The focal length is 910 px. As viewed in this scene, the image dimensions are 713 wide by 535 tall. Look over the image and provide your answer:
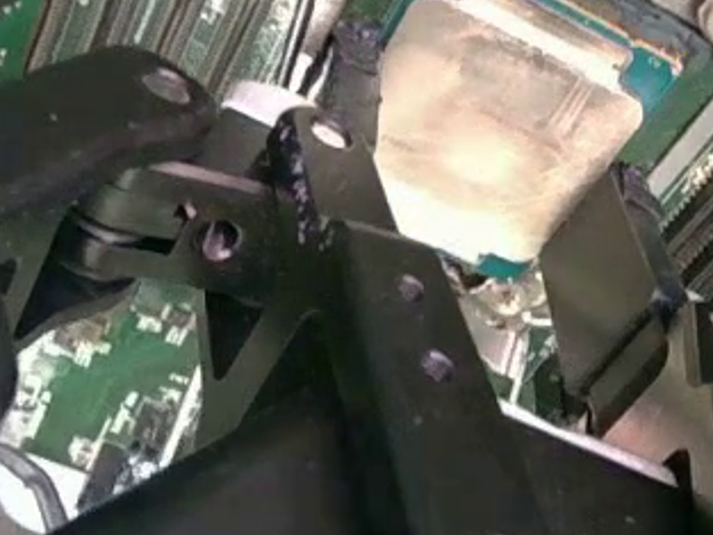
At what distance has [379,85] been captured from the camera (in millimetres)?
132

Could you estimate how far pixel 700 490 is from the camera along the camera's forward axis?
0.089 metres

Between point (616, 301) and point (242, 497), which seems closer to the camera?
point (242, 497)

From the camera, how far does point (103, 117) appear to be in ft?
0.311

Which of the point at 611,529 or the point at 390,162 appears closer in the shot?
the point at 611,529

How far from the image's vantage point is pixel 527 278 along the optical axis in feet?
0.591

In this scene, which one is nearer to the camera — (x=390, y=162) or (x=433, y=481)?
(x=433, y=481)

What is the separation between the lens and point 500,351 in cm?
19.2

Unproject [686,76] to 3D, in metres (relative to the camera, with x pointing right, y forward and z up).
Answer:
(0.057, 0.151, 0.033)

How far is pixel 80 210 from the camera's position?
0.328 feet

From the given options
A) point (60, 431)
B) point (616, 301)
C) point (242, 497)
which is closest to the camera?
point (242, 497)

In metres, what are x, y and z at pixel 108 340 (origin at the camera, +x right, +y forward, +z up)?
(-0.055, 0.207, -0.016)

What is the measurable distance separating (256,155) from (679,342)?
59mm

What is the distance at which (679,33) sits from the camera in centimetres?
14.6

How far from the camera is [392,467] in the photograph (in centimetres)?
6.9

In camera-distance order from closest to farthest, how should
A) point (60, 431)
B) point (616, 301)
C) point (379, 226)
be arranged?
point (379, 226)
point (616, 301)
point (60, 431)

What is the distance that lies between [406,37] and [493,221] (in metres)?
0.037

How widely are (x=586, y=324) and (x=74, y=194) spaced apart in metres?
0.080

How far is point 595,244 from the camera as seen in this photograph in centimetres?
14.3

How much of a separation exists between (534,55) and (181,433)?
134 millimetres

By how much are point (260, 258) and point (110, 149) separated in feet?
0.075

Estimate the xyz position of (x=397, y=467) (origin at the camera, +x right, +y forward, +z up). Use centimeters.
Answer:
(0.3, 6.8, -1.5)

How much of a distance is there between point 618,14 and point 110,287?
0.300 feet
